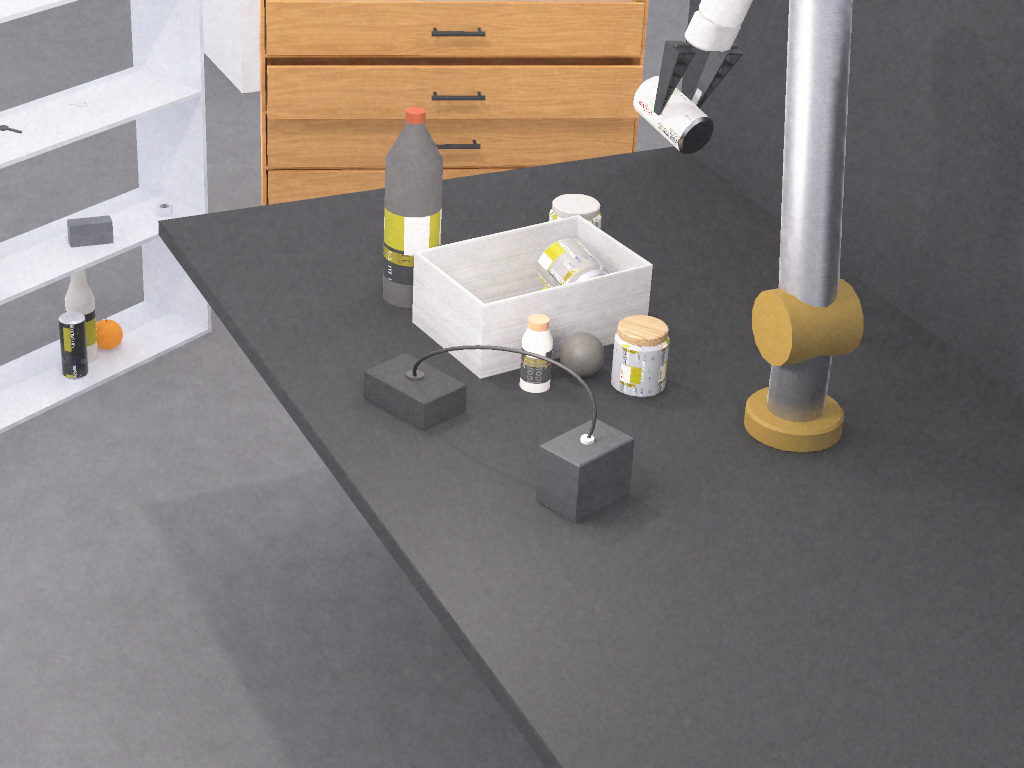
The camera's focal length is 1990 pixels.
(1) What's the distance to the ball seen at (x=582, y=353) from the camera position in feet? Answer in a sentence.
Solution: The camera depth at the ball seen at (x=582, y=353) is 9.5 ft.
(2) Please tell me the depth of the bottle seen at (x=541, y=344) as seen from the camera. [feet] Answer in a sentence.
Solution: The estimated depth of the bottle seen at (x=541, y=344) from the camera is 9.3 ft.
(3) Give the depth of the jar seen at (x=640, y=356) relative to the camera. [feet] Answer in a sentence.
Solution: The distance between the lens and the jar seen at (x=640, y=356) is 9.3 ft.
(4) Say the depth of the point at (x=536, y=265). [feet] Answer in a sentence.
Solution: The distance from the camera to the point at (x=536, y=265) comes out to 10.3 ft.
(5) Checking: how far is the point at (x=391, y=294) from my camera right now in feet? Answer in a sentence.
Solution: The range from the camera to the point at (x=391, y=294) is 10.2 ft.
